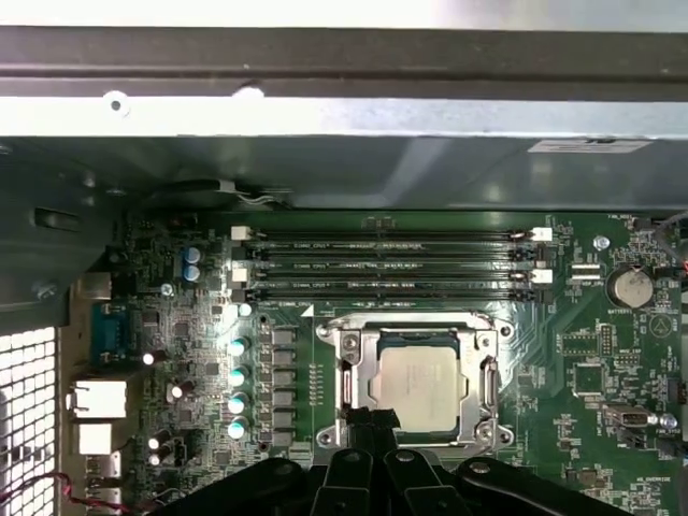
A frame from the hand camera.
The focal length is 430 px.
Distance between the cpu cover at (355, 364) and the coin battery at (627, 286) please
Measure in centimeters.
It comes to 14.7 cm.
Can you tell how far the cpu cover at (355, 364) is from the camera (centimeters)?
Roughly 21.6 cm.
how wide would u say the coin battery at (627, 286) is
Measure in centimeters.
2.4 cm or so.
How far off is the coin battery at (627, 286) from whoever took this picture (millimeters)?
Depth: 218 mm.
